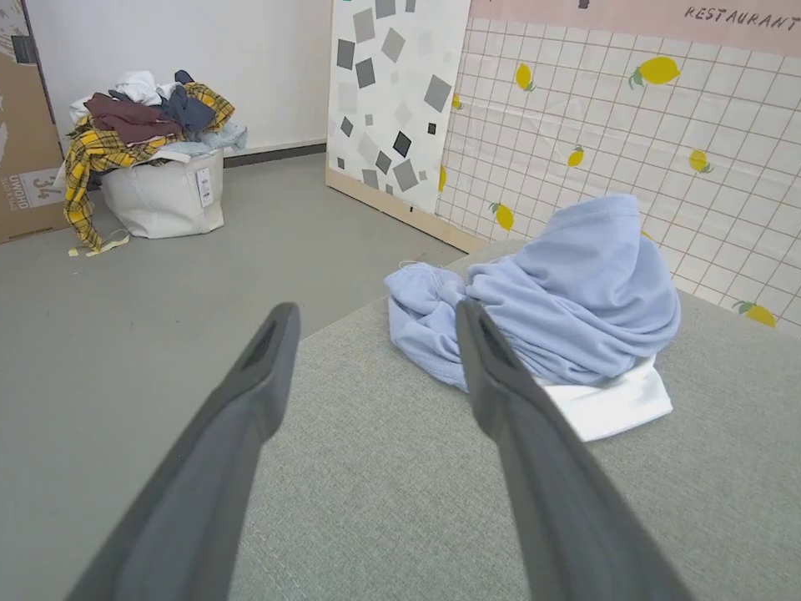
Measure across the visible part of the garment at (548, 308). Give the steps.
Actual span ~ 20.9 cm
Edges: (408, 358), (666, 267)
Span in pixels = sqrt((666 - 408)**2 + (358 - 267)**2) = 274 px
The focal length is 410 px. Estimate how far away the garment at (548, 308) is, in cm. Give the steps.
Distance from the camera = focal length * actual span / span in pixels = 410 * 20.9 / 274 = 31.3 cm
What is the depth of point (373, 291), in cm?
111.5
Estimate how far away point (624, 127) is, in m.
0.86
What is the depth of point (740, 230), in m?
0.77
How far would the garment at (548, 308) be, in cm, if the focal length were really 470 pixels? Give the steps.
Distance from the camera = focal length * actual span / span in pixels = 470 * 20.9 / 274 = 35.9 cm
